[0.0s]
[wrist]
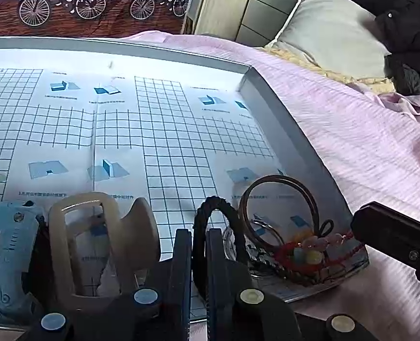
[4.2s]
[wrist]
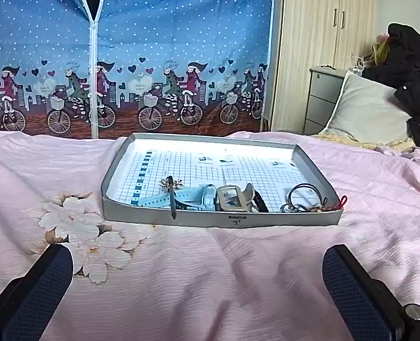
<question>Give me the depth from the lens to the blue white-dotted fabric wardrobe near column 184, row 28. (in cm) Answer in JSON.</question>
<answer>{"result_cm": 105.1}</answer>
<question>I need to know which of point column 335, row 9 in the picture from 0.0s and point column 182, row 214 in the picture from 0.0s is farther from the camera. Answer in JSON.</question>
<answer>{"result": "point column 335, row 9 in the picture from 0.0s"}</answer>
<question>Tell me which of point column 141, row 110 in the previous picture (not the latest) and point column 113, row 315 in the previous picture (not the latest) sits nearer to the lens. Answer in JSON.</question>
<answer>{"result": "point column 113, row 315 in the previous picture (not the latest)"}</answer>
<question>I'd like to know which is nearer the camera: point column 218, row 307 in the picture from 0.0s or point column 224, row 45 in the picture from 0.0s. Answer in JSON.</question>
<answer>{"result": "point column 218, row 307 in the picture from 0.0s"}</answer>
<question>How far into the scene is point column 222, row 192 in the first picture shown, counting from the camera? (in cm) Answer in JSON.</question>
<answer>{"result_cm": 21.4}</answer>
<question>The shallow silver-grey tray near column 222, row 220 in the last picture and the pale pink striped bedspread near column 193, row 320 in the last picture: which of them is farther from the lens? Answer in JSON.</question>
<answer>{"result": "shallow silver-grey tray"}</answer>
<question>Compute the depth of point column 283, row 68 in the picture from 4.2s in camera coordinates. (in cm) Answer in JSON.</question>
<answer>{"result_cm": 135.9}</answer>
